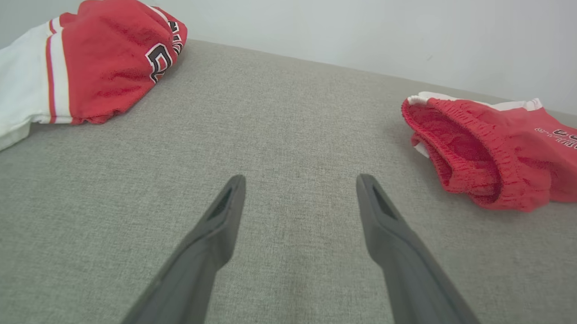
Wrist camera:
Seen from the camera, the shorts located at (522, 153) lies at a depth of 0.21 m.
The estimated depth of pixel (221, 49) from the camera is 0.42 m.
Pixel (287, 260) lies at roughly 0.18 m from the camera.
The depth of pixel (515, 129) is 0.21 m.
